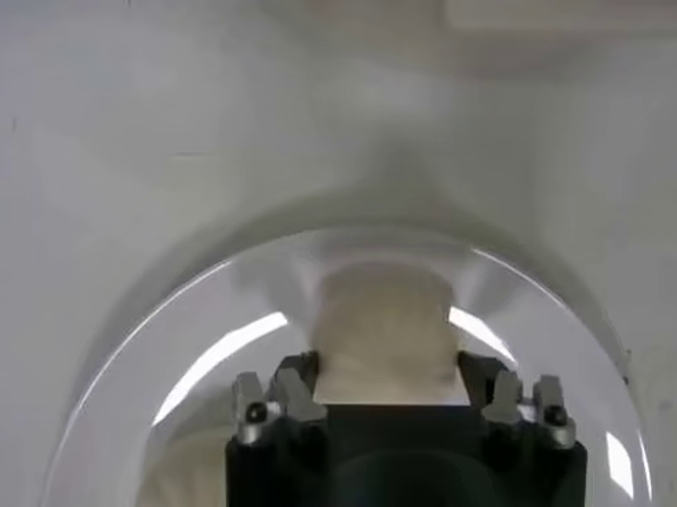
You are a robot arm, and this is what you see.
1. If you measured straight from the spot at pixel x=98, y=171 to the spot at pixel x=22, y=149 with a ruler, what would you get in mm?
~40 millimetres
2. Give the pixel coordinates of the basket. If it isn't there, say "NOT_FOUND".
NOT_FOUND
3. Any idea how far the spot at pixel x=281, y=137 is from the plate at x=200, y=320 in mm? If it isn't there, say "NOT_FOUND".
~108 millimetres
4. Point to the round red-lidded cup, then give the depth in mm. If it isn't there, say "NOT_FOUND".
NOT_FOUND
